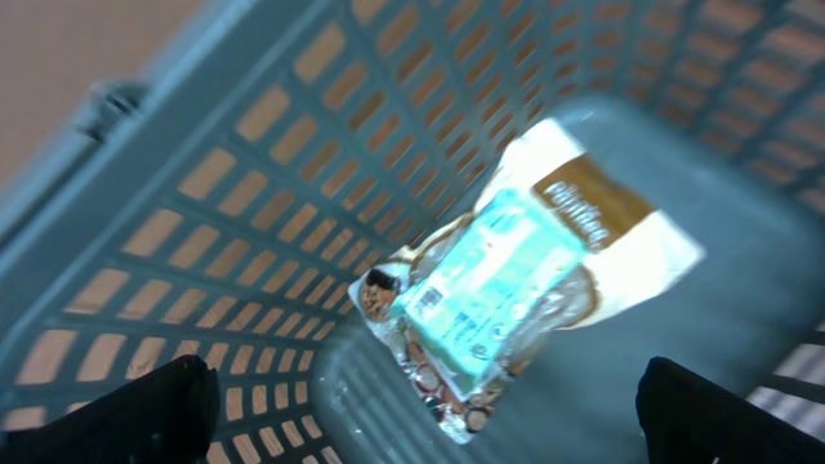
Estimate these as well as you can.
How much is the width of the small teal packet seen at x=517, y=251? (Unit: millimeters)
About 65 mm.

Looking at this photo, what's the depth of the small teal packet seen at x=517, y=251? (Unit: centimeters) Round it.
It's about 28 cm away.

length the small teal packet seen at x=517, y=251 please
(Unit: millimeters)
I'd say 130 mm.

